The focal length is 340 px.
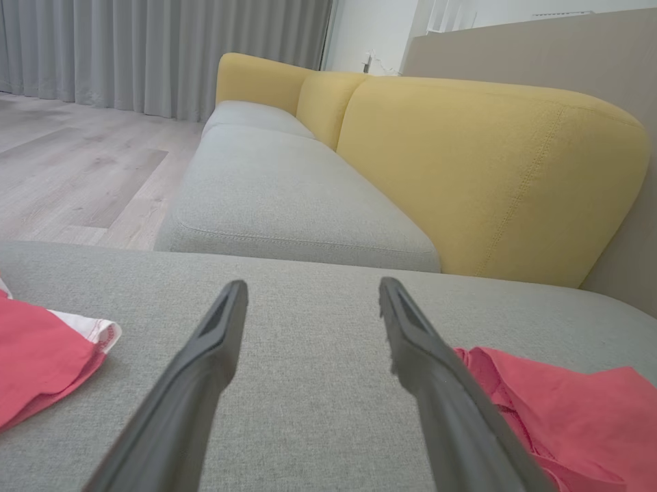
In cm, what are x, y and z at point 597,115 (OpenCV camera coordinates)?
(46.0, -22.4, 58.9)

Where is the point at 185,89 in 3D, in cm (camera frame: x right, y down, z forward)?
(-139.0, -153.4, 322.9)

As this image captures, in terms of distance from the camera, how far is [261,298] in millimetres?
335

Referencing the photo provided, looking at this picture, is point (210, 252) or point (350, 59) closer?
point (210, 252)

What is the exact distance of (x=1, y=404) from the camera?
170mm

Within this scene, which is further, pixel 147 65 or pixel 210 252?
pixel 147 65

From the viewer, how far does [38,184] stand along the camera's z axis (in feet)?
4.266

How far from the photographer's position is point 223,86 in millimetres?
2573

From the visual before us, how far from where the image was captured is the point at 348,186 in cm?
87.1

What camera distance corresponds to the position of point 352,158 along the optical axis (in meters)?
1.389

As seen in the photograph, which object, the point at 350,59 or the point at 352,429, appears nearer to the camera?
the point at 352,429

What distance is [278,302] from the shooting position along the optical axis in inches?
13.26

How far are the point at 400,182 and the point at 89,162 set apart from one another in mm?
1606

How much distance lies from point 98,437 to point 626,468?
0.327 meters

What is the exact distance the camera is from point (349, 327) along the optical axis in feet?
1.049

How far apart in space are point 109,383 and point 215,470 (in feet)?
0.315

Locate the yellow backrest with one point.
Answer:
(474, 171)

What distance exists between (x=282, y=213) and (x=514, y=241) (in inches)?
17.49
